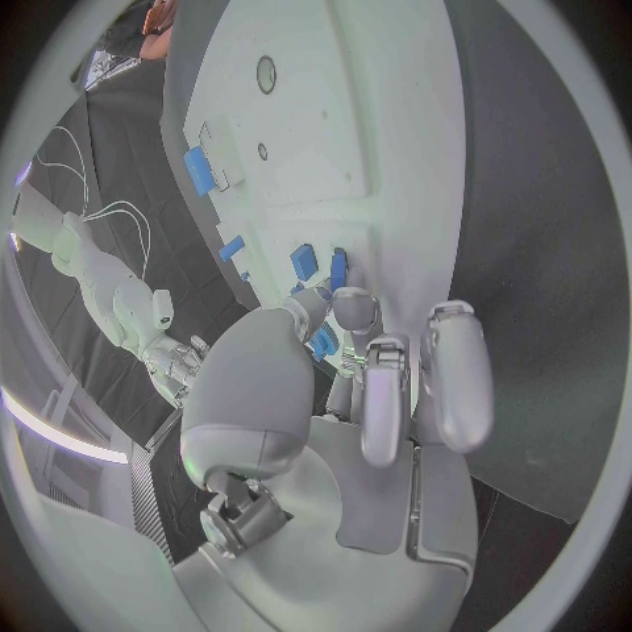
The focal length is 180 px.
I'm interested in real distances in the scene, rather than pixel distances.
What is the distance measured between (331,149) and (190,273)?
115.2 cm

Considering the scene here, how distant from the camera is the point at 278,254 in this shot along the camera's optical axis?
0.212 meters

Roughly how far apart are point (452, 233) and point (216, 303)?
1.300m

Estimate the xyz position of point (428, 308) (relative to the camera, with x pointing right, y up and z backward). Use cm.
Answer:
(7.6, 0.5, -10.9)

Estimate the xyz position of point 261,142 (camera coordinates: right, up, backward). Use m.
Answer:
(-0.048, 0.116, -0.116)

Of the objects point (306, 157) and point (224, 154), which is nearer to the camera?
point (306, 157)

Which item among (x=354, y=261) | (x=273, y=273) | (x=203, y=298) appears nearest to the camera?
(x=354, y=261)

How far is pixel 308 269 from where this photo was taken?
15.3 centimetres

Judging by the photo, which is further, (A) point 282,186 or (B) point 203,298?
(B) point 203,298

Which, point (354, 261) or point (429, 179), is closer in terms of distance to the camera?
point (429, 179)

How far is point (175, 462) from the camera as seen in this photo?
63.1cm

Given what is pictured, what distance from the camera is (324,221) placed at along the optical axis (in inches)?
5.03

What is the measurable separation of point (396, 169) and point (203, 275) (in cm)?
120.9

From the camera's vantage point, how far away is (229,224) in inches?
10.01

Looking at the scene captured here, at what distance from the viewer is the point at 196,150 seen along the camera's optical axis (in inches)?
7.08

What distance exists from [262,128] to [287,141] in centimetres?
3.2

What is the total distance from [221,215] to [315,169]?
0.264 m

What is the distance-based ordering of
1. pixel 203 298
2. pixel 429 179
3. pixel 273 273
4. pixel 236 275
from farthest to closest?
1. pixel 203 298
2. pixel 236 275
3. pixel 273 273
4. pixel 429 179

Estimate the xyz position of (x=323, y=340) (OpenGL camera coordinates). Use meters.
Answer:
(0.006, -0.023, -0.223)

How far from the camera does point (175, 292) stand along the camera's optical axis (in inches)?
33.80

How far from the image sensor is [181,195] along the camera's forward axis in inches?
29.05

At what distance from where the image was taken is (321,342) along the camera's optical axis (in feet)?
0.730

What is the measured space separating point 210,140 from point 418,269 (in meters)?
0.226
